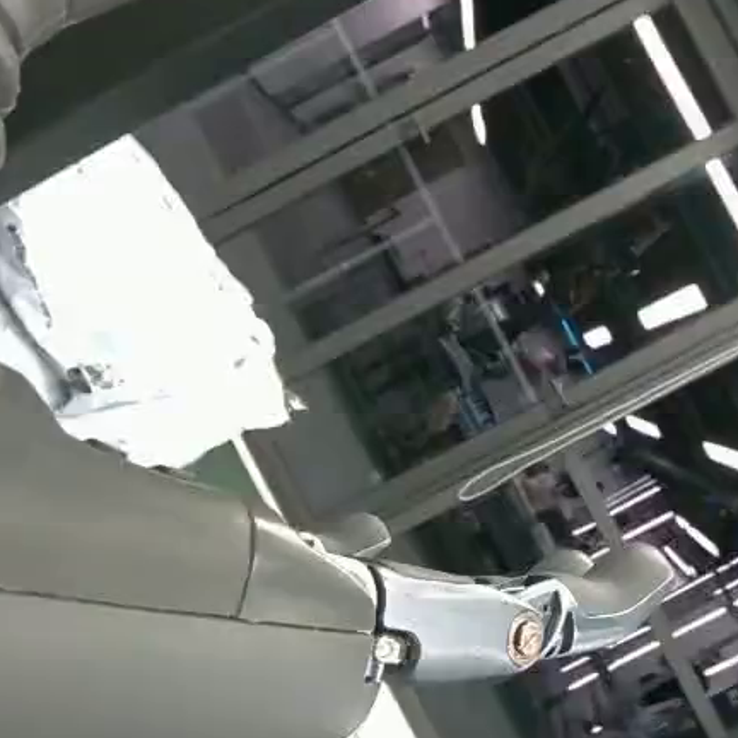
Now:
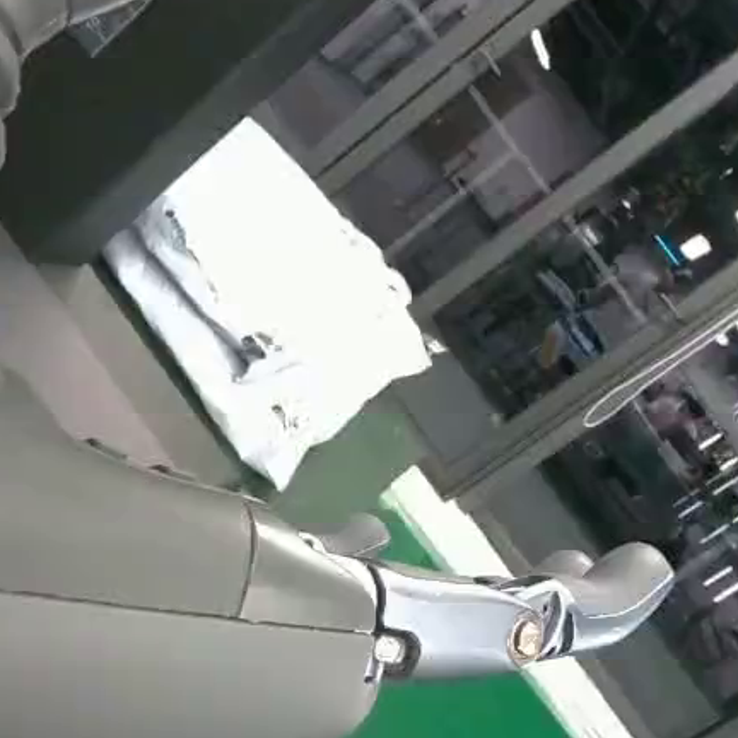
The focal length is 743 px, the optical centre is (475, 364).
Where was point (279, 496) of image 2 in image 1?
hidden
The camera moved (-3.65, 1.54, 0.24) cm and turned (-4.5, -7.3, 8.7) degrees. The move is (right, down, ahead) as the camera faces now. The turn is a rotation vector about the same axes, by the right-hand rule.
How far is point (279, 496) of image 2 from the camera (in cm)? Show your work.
In image 1: hidden, so can't triangulate
Depth ≈ 46.7 cm
